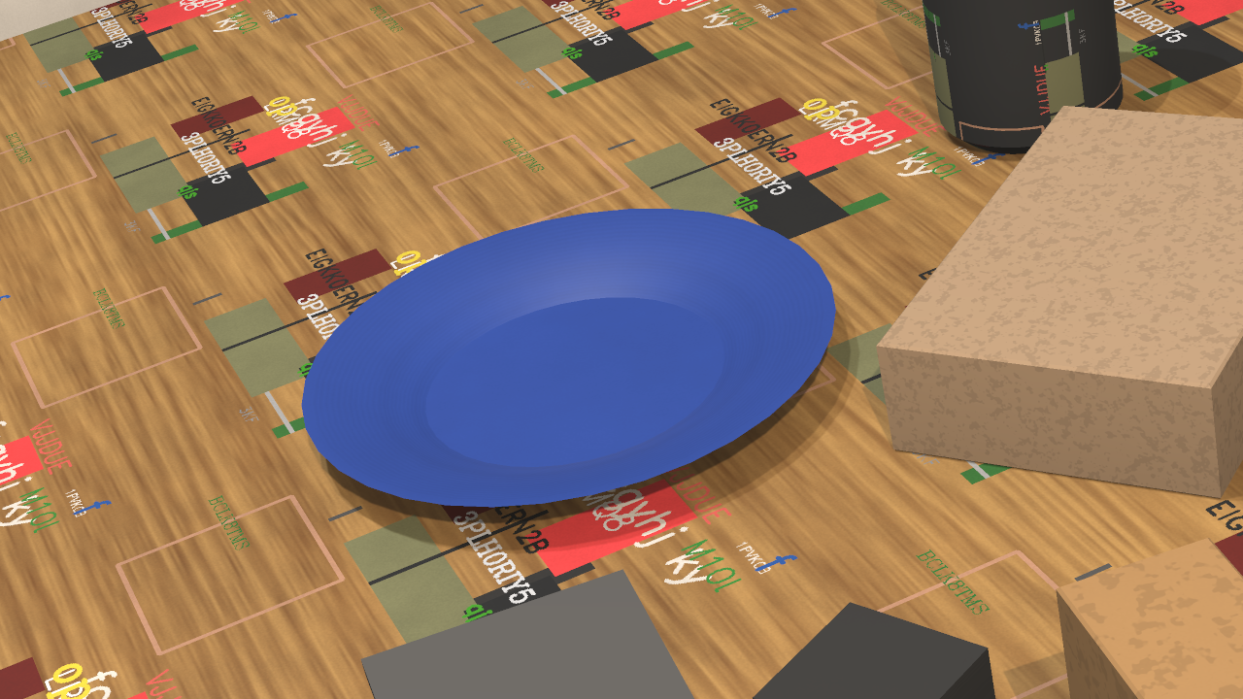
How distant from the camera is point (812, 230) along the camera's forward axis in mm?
901

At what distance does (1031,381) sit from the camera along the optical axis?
29.05 inches

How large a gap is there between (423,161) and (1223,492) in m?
0.385

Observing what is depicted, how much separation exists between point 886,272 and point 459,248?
14.9 centimetres

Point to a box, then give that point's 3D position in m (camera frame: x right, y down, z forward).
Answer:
(1089, 312), at (0.134, -0.011, 0.751)

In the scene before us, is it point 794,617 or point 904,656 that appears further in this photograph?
point 794,617

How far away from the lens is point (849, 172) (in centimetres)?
93.1

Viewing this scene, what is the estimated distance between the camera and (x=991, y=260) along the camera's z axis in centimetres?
78.6

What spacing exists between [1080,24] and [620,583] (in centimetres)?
28.1

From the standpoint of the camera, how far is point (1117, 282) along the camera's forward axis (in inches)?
30.00

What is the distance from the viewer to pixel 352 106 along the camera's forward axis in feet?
3.478

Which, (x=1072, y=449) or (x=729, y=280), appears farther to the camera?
(x=729, y=280)

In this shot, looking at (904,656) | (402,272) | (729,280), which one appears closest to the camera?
(904,656)

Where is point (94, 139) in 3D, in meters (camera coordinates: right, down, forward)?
(-0.218, -0.087, 1.081)

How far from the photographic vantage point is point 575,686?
2.304 feet

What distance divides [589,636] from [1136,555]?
0.497ft

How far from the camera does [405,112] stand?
104.6 cm

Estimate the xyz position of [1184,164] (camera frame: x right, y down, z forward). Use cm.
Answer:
(17.5, -5.8, 81.3)
